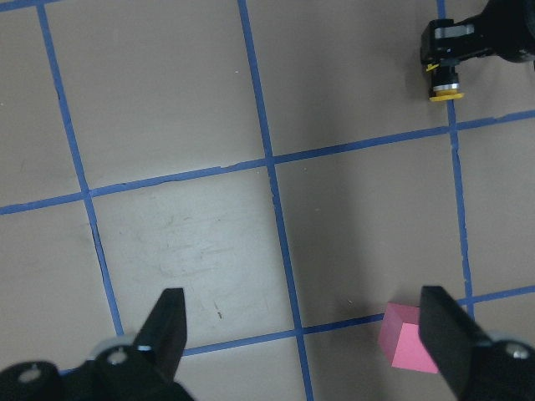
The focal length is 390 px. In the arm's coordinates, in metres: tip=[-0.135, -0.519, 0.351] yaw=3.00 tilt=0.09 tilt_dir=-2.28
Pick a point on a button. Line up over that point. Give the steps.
Button: pixel (445, 88)
Going straight down, the gripper lands at: (276, 194)
Error right in the picture ≈ 0.199 m
Error up in the picture ≈ 0.125 m
Picture right, in the arm's axes = (cos(yaw), sin(yaw)) = (cos(3.00), sin(3.00)) = (-0.990, 0.141)
Picture up, in the arm's axes = (-sin(yaw), cos(yaw)) = (-0.141, -0.990)
Move = error right * picture right + error up * picture up = 0.199 * (-0.990, 0.141) + 0.125 * (-0.141, -0.990) = (-0.215, -0.096) m
New position = tip + move = (-0.135, -0.519) + (-0.215, -0.096) = (-0.350, -0.615) m
Distance to move = sqrt((-0.215)^2 + (-0.096)^2) = 0.235 m
Lined up before the move (within 0.02 m)? 0.235 >= 0.02, so no
